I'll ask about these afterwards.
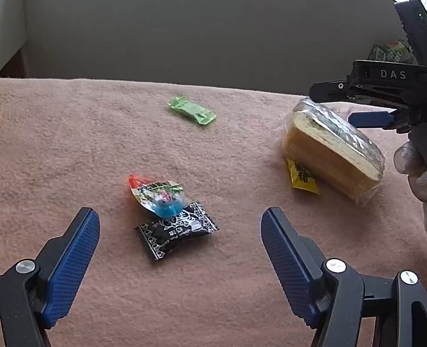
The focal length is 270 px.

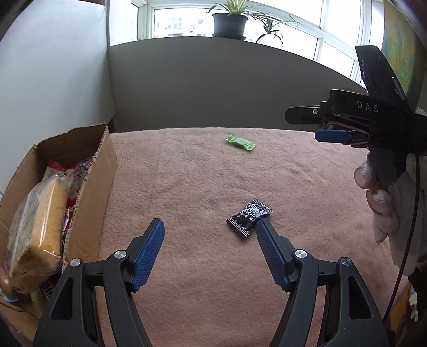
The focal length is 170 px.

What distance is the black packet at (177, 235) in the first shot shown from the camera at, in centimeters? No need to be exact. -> roughly 18 cm
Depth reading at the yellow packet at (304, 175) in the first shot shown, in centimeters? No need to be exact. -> roughly 25 cm
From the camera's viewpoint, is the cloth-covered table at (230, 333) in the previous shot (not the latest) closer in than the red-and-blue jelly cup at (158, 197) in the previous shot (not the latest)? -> yes
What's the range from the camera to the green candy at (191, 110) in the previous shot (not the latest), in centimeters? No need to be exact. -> roughly 28 cm
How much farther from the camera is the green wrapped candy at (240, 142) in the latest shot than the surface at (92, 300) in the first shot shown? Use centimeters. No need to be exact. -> 13 cm
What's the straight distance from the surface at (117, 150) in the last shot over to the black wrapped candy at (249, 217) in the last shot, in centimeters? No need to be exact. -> roughly 23 cm
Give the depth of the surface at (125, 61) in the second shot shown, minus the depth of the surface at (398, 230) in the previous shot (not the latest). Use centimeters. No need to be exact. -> 27 cm
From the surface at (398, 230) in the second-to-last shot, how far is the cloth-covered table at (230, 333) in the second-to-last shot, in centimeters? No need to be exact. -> roughly 20 cm
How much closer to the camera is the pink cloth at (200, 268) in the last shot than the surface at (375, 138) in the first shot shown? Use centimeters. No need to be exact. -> 20 cm
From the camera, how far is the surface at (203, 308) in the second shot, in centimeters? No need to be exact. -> roughly 11 cm
